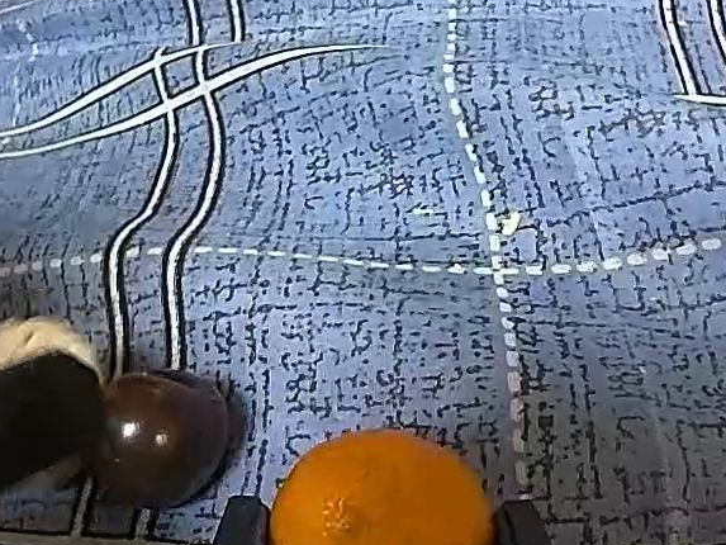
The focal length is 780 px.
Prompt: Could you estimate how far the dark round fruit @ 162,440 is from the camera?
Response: Around 13.3 cm.

